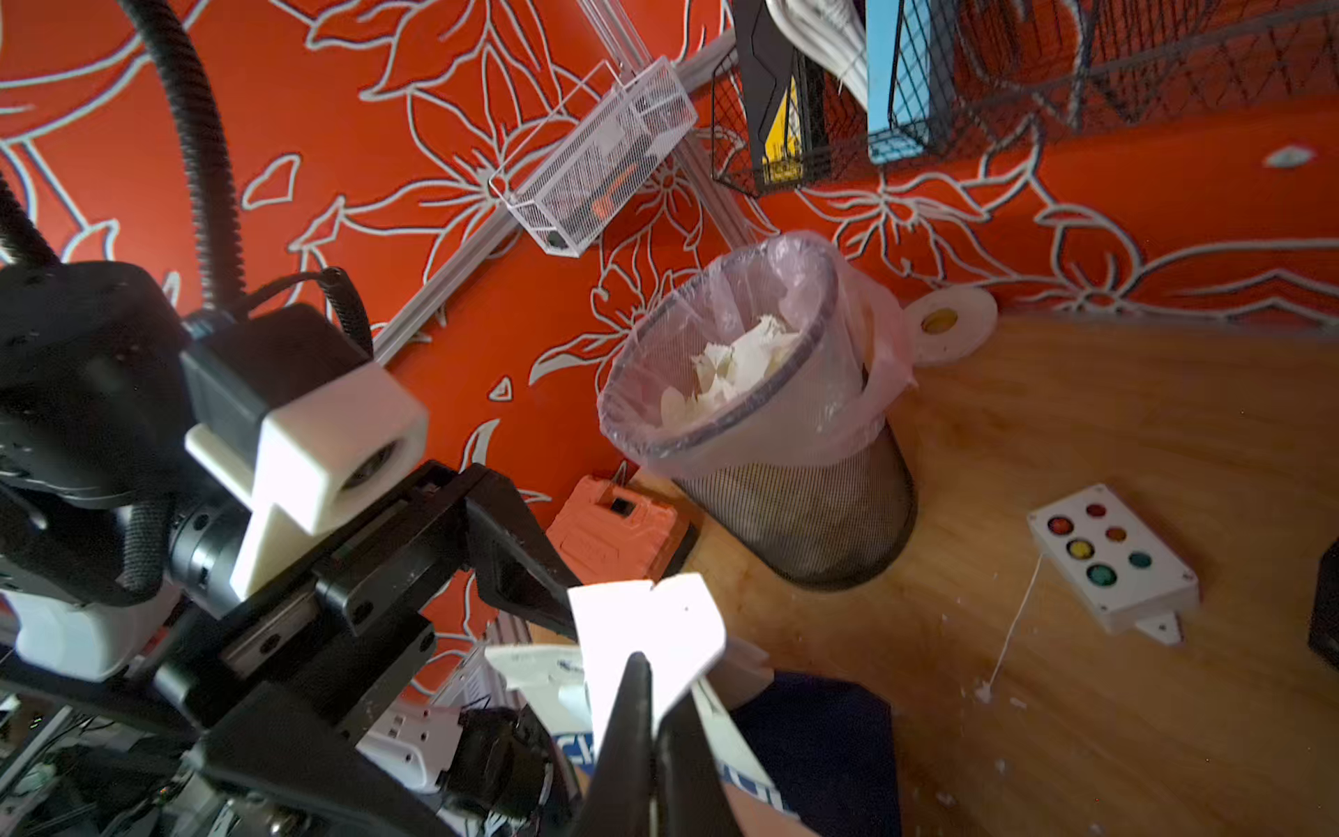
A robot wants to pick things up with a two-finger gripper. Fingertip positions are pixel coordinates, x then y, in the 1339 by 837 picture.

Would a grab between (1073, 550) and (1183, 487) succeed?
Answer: No

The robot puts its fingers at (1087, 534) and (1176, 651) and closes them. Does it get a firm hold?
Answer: No

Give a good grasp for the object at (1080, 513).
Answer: [[1050, 590], [1137, 511]]

